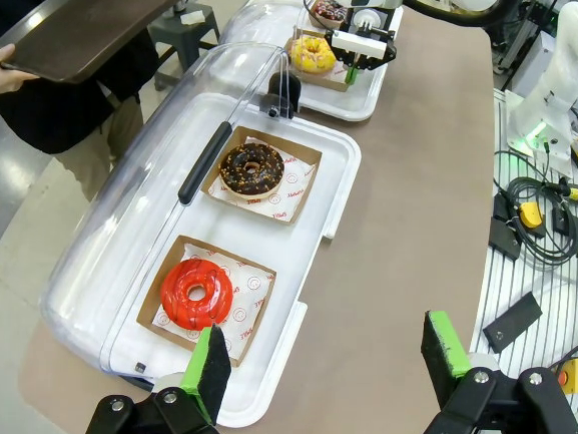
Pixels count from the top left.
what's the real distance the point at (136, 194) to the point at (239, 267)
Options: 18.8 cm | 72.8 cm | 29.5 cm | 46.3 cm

18.8 cm

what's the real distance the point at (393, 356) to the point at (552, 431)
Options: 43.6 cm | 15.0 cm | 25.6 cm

43.6 cm

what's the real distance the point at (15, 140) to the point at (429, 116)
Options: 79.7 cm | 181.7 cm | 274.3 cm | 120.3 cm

181.7 cm

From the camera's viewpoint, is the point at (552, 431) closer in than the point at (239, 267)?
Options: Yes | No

Yes

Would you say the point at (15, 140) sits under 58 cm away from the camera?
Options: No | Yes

No

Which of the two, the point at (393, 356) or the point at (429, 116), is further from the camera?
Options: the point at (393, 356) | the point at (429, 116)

the point at (429, 116)

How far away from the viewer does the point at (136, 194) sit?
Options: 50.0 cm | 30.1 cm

50.0 cm

